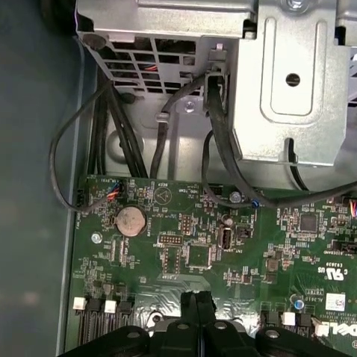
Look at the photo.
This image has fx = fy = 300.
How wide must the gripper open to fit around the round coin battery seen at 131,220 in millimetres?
The round coin battery seen at 131,220 is approximately 20 mm in width.
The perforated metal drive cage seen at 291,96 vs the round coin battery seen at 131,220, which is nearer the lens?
Between the round coin battery seen at 131,220 and the perforated metal drive cage seen at 291,96, the nearer to the camera turns out to be the perforated metal drive cage.
